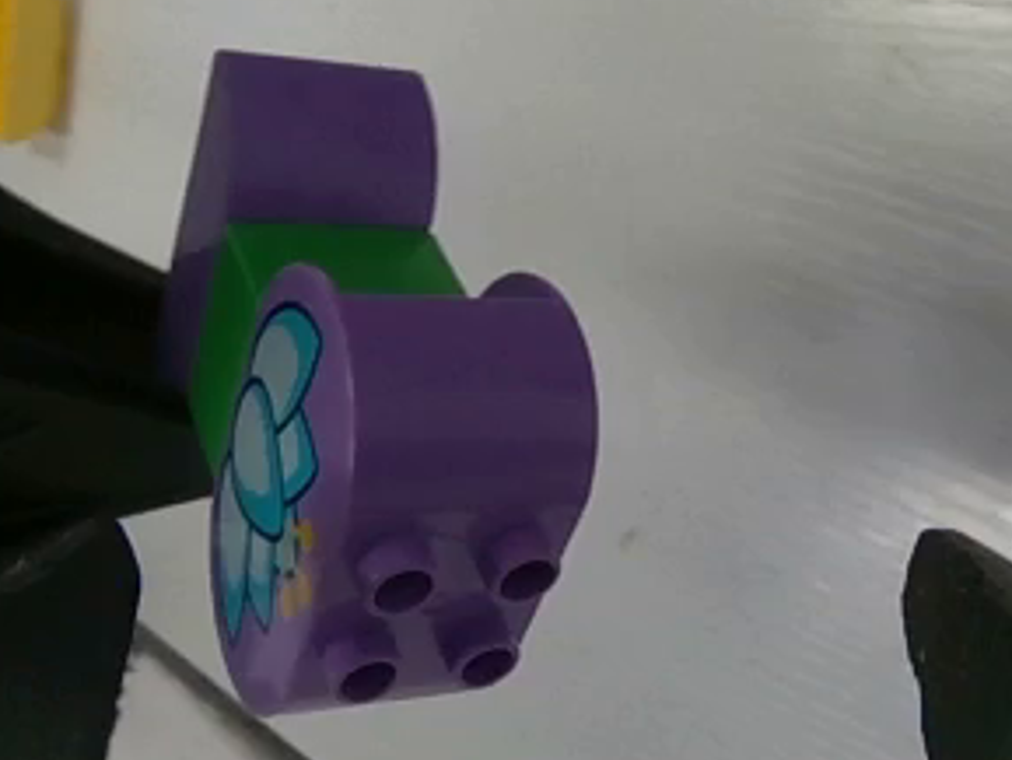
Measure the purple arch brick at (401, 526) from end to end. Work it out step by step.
Real size ~ 4.8 cm
Endpoints: (393, 697), (412, 299)
Size in pixels = sqrt((412 - 393)**2 + (697 - 299)**2) = 398 px
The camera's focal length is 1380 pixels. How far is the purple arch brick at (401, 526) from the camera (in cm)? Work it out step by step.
Distance from the camera = focal length * real size / size in pixels = 1380 * 4.8 / 398 = 16.6 cm
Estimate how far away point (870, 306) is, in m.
0.270
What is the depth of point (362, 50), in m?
0.379
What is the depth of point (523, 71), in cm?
33.5
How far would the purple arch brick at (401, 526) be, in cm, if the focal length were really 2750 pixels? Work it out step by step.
Distance from the camera = focal length * real size / size in pixels = 2750 * 4.8 / 398 = 33.2 cm
